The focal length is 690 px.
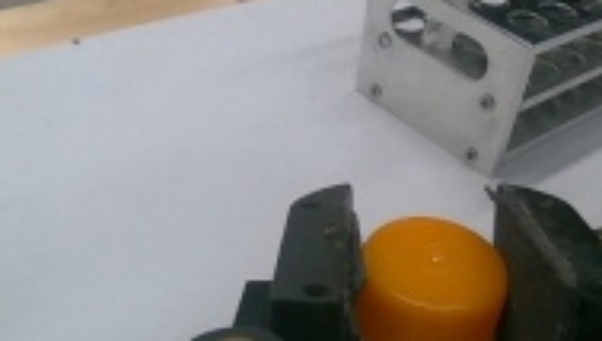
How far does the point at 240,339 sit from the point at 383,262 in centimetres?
3.0

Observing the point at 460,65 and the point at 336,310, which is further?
the point at 460,65

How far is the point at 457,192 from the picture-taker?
1.081 feet

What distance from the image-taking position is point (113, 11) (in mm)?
500

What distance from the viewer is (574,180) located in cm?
34.5

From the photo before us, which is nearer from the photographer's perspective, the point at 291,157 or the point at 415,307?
the point at 415,307

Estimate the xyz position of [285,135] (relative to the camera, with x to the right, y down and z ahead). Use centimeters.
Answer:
(-0.7, -1.7, 35.9)

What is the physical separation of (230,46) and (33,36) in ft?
0.434

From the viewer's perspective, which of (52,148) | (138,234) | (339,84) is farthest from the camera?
(339,84)

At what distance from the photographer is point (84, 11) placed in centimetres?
50.0

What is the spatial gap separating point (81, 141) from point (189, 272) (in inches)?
4.09

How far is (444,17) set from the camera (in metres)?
0.333

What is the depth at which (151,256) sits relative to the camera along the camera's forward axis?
28.2 cm

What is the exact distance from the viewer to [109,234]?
11.46 inches

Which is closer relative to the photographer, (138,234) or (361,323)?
(361,323)

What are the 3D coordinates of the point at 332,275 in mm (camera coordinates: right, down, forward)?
(4, 13, 82)

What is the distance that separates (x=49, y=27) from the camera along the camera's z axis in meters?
0.476

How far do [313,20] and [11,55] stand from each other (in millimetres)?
184

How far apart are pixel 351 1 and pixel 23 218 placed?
287mm

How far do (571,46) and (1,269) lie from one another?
0.268 metres

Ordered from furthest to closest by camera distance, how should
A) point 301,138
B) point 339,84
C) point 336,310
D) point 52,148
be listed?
1. point 339,84
2. point 301,138
3. point 52,148
4. point 336,310

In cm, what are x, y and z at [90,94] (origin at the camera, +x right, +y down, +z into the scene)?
(-10.9, -3.9, 37.6)

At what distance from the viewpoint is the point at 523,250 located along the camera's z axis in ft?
0.295
